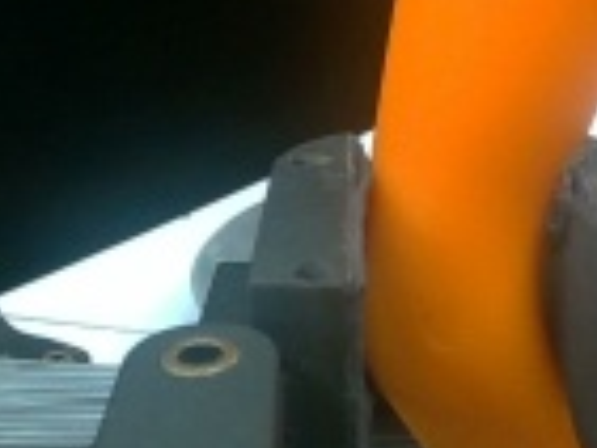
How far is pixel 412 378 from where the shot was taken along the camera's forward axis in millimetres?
98

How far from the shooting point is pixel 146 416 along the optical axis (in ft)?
0.214

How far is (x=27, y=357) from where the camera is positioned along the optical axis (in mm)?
156

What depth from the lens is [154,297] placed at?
0.443 metres

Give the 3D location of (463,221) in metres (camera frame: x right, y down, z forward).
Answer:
(0.017, 0.000, 0.091)

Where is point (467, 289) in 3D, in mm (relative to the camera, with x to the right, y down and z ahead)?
(18, 7, 93)

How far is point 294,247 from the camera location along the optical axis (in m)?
0.082

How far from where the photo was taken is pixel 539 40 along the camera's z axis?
84 millimetres

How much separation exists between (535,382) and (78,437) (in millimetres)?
69

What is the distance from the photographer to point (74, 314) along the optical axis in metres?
0.442

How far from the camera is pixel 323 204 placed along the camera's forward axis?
3.57 inches

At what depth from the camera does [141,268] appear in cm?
47.1

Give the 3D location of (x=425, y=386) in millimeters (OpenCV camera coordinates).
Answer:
(14, 17, 98)
